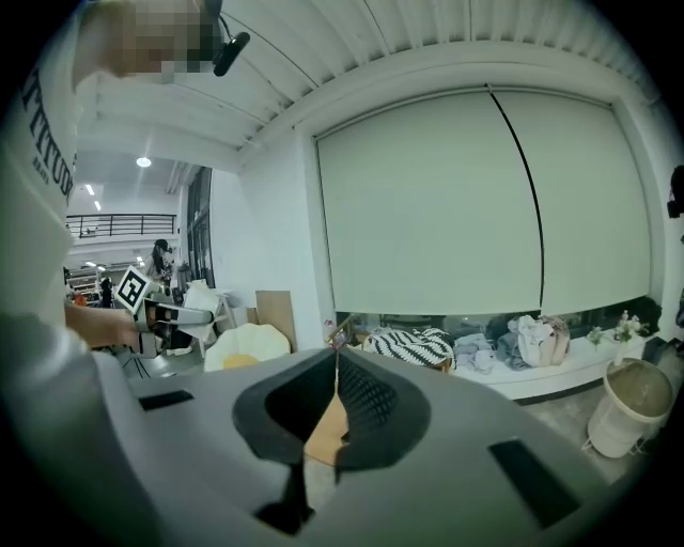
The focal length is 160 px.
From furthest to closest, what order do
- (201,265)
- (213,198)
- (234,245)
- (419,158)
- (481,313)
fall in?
1. (201,265)
2. (213,198)
3. (234,245)
4. (419,158)
5. (481,313)

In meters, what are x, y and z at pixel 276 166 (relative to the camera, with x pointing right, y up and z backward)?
(-0.698, 1.161, -1.520)

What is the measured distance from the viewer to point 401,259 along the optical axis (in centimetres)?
121.1

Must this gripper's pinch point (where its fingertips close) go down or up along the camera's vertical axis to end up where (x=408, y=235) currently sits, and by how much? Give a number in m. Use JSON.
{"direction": "up", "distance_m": 0.330}

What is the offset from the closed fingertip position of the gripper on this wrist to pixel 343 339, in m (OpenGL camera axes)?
(0.040, -0.561, -1.296)

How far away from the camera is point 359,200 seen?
1321 mm

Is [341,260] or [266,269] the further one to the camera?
[266,269]

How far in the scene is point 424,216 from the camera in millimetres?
1085

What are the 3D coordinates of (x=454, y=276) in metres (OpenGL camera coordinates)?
(0.831, -0.032, -1.026)

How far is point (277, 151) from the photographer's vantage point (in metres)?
1.501

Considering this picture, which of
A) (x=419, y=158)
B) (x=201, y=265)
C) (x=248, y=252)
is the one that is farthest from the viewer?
(x=201, y=265)

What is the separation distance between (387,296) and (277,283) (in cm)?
112.0

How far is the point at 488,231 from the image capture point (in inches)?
34.35

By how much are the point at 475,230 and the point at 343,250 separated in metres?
1.064

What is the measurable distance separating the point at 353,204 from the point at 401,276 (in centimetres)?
73.8

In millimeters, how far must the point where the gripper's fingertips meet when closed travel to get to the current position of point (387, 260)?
1232

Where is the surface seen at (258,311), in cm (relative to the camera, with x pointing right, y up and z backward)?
(-103.0, -50.0, -187.7)

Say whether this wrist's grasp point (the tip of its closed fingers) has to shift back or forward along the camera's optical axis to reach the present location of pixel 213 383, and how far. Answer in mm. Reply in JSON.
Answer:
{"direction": "back", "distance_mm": 59}

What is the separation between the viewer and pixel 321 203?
1.509 m

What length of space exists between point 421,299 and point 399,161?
43.92 inches

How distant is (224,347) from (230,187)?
7.491 ft

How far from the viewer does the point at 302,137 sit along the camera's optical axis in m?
1.333

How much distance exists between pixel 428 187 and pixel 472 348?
4.172ft

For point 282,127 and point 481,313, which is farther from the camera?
point 282,127

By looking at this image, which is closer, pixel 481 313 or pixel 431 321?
pixel 481 313

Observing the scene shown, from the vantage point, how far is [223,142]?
1.475m

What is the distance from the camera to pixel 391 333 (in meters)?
0.985
